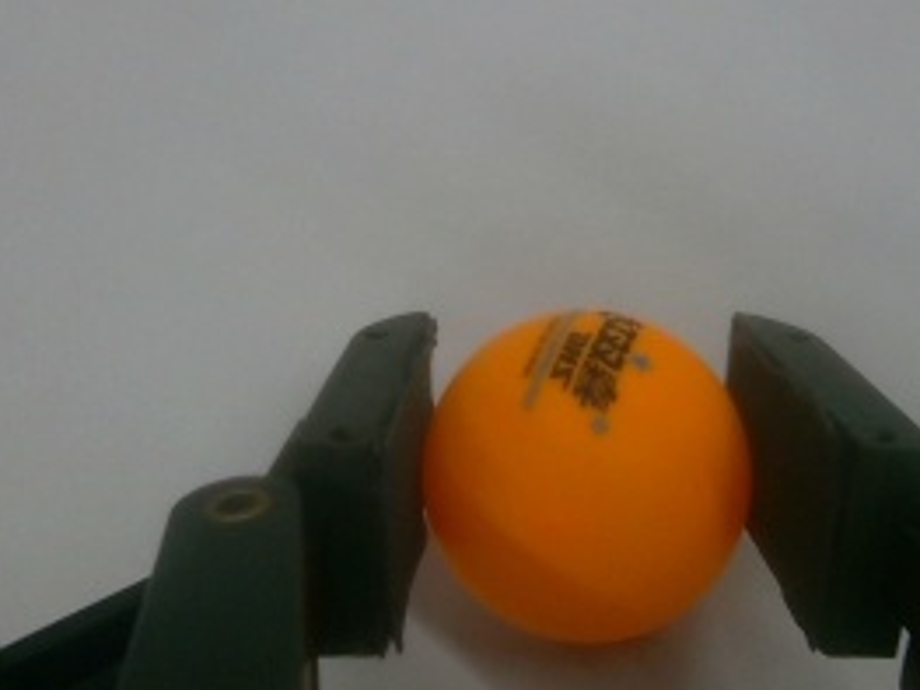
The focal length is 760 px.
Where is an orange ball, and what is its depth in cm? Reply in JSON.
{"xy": [585, 481], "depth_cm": 6.8}
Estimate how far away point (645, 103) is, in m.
0.156
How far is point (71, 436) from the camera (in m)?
0.119
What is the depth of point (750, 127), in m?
0.154
